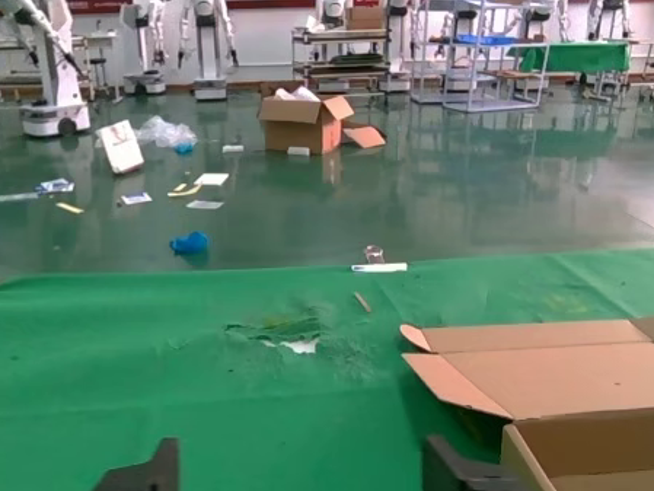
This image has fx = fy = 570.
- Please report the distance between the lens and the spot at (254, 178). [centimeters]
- About 374.0 cm from the camera.
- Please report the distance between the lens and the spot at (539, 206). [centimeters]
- About 331.3 cm from the camera.
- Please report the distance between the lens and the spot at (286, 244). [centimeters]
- About 284.2 cm from the camera.
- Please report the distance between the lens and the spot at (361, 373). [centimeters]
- About 54.9 cm from the camera.
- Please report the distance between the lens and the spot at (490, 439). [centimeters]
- About 46.1 cm from the camera.
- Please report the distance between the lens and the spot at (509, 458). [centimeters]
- About 37.8 cm from the camera.
